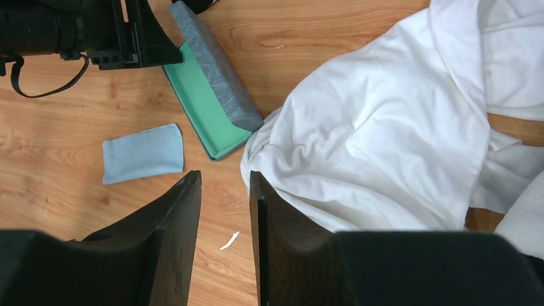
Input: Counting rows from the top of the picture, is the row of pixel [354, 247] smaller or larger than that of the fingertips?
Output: Larger.
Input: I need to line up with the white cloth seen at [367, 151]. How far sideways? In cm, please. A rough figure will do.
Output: 14 right
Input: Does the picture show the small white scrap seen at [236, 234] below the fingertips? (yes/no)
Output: Yes.
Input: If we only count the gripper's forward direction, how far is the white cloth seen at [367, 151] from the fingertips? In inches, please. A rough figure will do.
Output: 4
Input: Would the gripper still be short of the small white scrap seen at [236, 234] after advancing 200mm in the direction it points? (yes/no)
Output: No.
